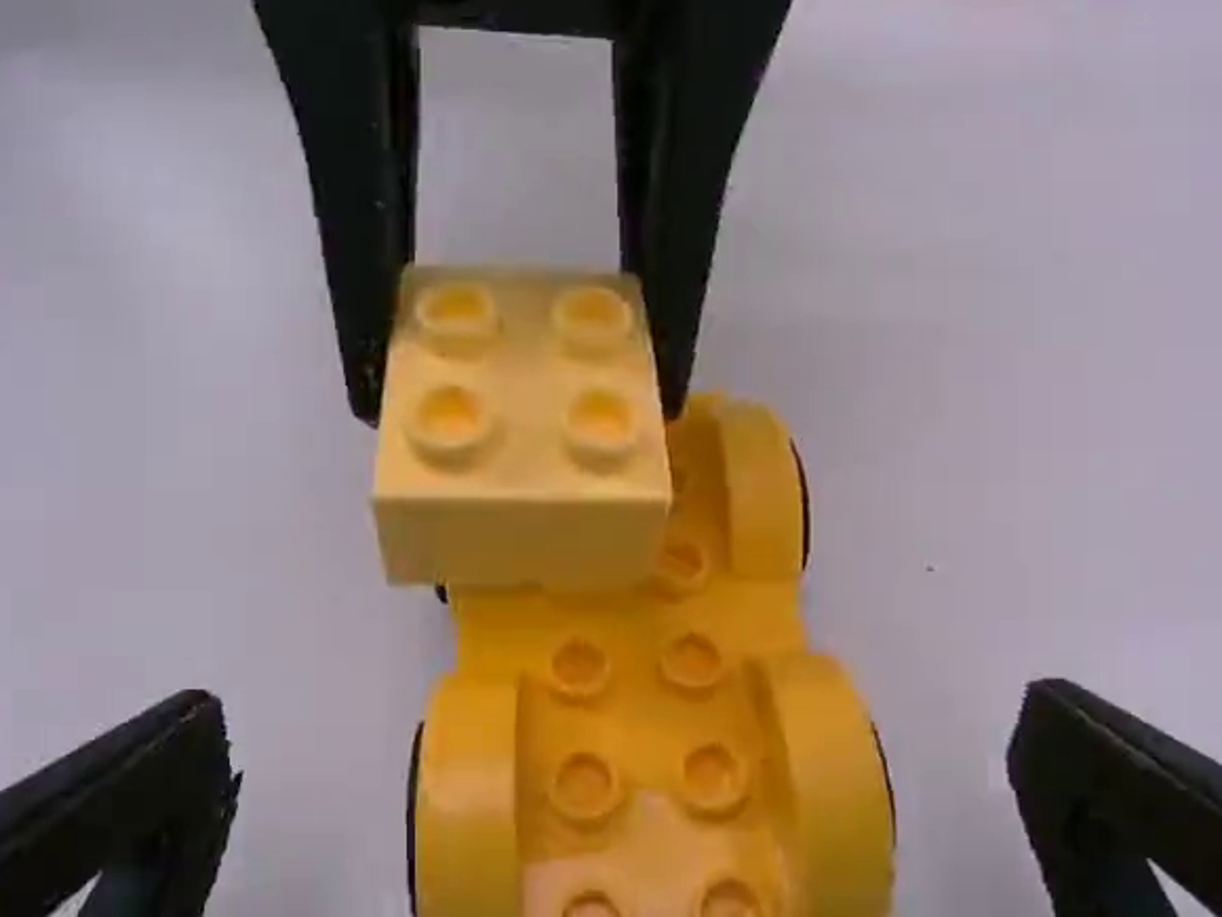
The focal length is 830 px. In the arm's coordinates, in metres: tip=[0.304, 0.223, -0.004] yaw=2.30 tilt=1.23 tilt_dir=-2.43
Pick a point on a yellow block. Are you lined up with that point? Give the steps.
Yellow block: pixel (643, 755)
Where the gripper would land if lowered straight down: (622, 768)
Gap right in the image ≈ 0.003 m
Gap up in the image ≈ 0.002 m
Image right, in the arm's axes = (cos(yaw), sin(yaw)) = (cos(2.30), sin(2.30)) = (-0.666, 0.746)
Image up, in the arm's axes = (-sin(yaw), cos(yaw)) = (-0.746, -0.666)
Move = gap right · image right + gap up · image up = 0.003 · (-0.666, 0.746) + 0.002 · (-0.746, -0.666) = (-0.003, 0.001) m
Target = tip + move = (0.304, 0.223) + (-0.003, 0.001) = (0.301, 0.224) m
Length of the move = √((-0.003)² + 0.001²) = 0.003 m
Lined up (within 0.02 m)? 0.003 < 0.02, so yes
